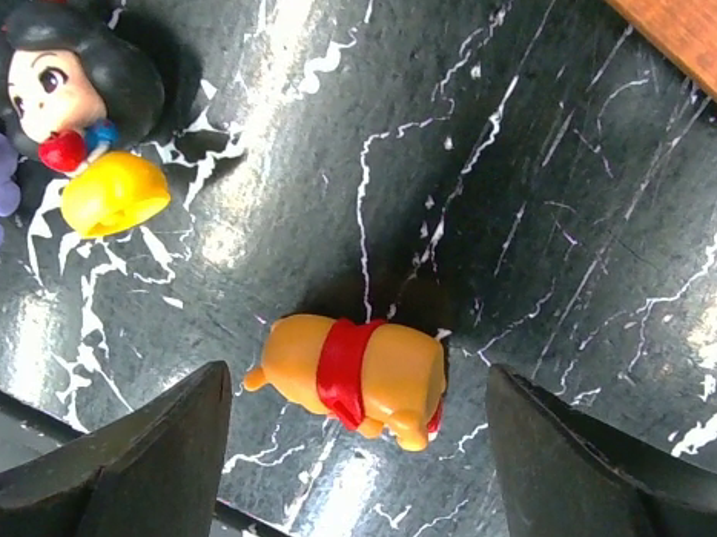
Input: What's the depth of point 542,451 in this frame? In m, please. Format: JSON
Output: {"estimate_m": 0.101}
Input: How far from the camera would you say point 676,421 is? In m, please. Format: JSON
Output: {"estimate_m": 0.154}
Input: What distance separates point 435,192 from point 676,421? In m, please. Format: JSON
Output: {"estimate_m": 0.088}
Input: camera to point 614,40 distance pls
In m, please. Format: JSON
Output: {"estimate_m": 0.130}
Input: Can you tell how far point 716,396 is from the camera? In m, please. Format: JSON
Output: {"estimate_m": 0.150}
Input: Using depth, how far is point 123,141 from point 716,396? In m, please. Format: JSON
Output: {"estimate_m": 0.160}
